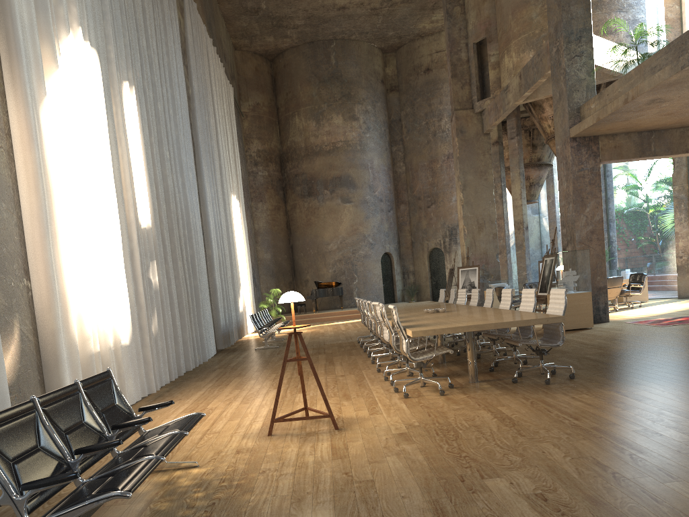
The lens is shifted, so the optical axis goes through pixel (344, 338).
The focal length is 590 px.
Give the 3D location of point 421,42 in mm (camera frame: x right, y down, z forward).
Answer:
(3303, -12702, 25351)

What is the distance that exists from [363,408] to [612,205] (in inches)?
1078

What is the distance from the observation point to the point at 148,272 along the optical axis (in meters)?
8.51

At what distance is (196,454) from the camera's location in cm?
497

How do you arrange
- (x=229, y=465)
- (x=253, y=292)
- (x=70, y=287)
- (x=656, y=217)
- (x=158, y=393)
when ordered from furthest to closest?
(x=656, y=217) → (x=253, y=292) → (x=158, y=393) → (x=70, y=287) → (x=229, y=465)

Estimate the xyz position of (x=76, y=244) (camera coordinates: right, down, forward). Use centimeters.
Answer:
(-270, -95, 596)

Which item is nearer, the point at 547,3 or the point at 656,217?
the point at 547,3

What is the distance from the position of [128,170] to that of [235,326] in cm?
848

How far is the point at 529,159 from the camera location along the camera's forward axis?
20.5 metres

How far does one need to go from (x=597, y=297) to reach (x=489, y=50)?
9.68 metres

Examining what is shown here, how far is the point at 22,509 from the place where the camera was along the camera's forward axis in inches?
109

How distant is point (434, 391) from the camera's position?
265 inches

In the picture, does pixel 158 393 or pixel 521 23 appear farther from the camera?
pixel 521 23

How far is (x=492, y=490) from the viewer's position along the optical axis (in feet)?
11.5

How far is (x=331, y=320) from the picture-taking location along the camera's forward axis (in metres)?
23.2

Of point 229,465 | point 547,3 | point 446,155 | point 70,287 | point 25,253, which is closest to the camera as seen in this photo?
point 229,465

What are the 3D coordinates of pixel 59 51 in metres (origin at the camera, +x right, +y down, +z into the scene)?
(-2.91, -2.93, 6.04)

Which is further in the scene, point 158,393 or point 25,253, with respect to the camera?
point 158,393

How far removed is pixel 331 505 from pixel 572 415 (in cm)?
258

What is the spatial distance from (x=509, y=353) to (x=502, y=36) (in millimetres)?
11421

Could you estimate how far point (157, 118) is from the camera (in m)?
9.87

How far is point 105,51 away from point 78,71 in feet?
3.96

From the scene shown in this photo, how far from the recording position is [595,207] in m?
12.2
